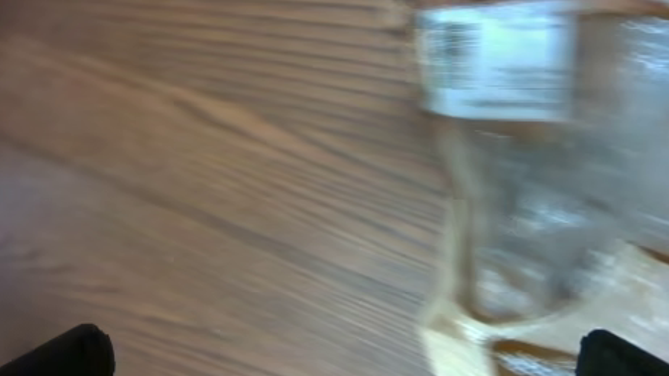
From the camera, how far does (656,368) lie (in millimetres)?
74

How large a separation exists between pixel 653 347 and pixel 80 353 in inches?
7.20

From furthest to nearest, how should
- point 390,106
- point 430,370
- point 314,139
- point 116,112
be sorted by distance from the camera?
point 116,112 → point 430,370 → point 314,139 → point 390,106

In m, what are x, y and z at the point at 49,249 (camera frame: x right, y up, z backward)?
(-0.215, -0.047, -0.365)

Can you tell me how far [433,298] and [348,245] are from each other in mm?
54

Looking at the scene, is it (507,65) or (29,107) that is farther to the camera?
(29,107)

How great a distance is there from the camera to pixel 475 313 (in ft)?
0.678

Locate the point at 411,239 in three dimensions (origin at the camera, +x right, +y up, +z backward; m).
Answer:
(0.040, -0.026, -0.242)

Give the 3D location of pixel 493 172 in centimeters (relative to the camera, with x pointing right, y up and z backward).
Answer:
(6.3, 0.6, -18.4)

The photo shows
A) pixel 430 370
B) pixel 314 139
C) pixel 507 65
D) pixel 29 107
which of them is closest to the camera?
pixel 507 65

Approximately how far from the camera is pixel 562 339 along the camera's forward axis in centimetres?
18.9

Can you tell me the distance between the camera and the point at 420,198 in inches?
9.16

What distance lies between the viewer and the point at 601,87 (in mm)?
145

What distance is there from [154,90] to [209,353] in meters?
0.184

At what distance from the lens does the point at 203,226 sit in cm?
29.6

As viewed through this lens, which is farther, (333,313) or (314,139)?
(333,313)

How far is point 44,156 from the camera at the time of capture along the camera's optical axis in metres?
0.332

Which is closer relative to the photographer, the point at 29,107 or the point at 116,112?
the point at 116,112

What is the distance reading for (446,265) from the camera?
0.784 feet

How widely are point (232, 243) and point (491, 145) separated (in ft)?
0.567

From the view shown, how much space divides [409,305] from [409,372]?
4.5cm

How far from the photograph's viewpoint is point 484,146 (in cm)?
18.6

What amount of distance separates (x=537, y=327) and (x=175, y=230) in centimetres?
22.0
